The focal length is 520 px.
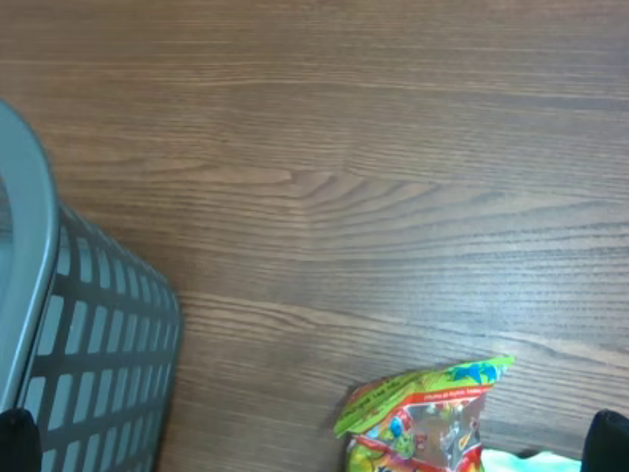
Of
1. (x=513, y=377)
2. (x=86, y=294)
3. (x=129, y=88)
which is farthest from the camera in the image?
(x=129, y=88)

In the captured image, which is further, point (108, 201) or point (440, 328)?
point (108, 201)

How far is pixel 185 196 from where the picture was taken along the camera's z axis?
19.43 inches

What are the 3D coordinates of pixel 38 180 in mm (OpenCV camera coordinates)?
(-105, -21, 194)

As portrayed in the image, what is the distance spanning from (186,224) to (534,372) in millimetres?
331

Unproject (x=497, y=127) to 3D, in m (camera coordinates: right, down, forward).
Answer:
(0.164, -0.096, 0.468)

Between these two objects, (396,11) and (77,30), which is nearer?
(396,11)

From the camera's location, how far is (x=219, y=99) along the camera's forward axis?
511mm

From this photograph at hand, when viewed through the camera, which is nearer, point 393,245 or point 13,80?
point 393,245

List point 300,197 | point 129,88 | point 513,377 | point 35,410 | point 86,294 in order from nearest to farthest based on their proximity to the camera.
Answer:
point 35,410, point 86,294, point 513,377, point 300,197, point 129,88

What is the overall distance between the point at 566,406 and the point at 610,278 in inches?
4.36

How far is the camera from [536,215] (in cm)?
44.6

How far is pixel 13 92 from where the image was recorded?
1.792 feet

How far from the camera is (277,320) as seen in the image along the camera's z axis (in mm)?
456

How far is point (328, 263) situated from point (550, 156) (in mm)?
215

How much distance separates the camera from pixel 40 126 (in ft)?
1.75

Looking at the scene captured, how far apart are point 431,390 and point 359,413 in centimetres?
5.8

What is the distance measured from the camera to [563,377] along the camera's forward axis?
0.41 meters

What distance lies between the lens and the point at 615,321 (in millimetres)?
419

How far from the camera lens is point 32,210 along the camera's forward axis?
192 millimetres

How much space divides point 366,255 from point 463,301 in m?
0.09

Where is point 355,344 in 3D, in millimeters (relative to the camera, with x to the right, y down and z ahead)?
(35, 93, 442)

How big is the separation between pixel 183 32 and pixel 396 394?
0.41 m
